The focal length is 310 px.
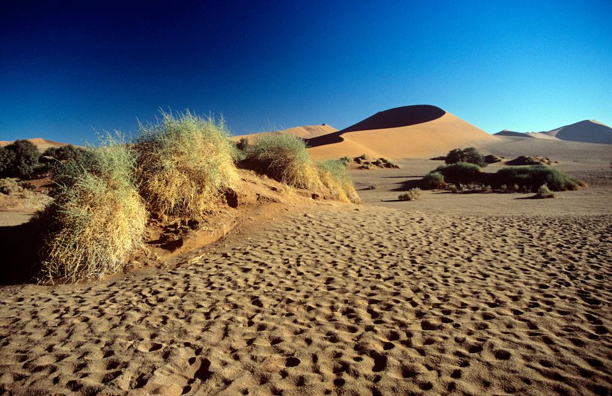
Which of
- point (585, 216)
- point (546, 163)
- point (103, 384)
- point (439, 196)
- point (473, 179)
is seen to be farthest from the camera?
point (546, 163)

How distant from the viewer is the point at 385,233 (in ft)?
21.8

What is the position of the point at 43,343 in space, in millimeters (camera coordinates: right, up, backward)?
(-2450, -1355, -2939)

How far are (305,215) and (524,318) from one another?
16.0ft

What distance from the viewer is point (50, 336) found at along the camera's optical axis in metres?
3.04

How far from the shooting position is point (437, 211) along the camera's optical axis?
10.2m

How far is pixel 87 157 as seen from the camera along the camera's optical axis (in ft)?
18.6

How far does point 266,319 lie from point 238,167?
675cm

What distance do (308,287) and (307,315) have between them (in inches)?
26.3

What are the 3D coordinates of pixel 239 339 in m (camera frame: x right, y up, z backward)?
(-0.62, -1.33, -2.94)

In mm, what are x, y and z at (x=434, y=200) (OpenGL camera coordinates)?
(5736, -109, -14008)

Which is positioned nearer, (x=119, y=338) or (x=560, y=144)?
(x=119, y=338)

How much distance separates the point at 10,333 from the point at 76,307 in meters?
0.61

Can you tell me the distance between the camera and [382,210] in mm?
9453

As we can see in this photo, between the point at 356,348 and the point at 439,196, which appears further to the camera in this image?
the point at 439,196

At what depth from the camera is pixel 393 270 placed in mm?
4602

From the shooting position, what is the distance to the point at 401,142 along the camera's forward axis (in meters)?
52.8

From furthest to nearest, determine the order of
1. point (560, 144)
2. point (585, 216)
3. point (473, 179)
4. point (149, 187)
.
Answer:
point (560, 144) > point (473, 179) > point (585, 216) > point (149, 187)

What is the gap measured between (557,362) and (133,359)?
3.44 meters

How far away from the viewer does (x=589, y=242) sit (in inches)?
236

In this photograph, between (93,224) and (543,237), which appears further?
(543,237)

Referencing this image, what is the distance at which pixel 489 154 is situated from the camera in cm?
4097

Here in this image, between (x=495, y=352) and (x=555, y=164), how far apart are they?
3267 centimetres
